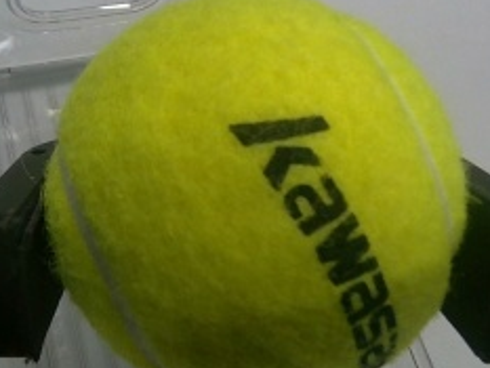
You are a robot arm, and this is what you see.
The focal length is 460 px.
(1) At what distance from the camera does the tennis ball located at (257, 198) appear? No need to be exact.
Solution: It's 4cm away.
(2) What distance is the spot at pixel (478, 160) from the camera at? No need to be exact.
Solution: About 24cm.
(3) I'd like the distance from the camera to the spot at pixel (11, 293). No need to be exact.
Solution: The spot at pixel (11, 293) sits about 7cm away.
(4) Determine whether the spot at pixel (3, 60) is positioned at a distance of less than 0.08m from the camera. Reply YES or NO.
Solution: NO
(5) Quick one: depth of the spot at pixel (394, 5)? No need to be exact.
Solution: It's 26cm away.
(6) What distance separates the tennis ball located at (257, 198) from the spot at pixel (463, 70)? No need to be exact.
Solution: Around 25cm, point to point.
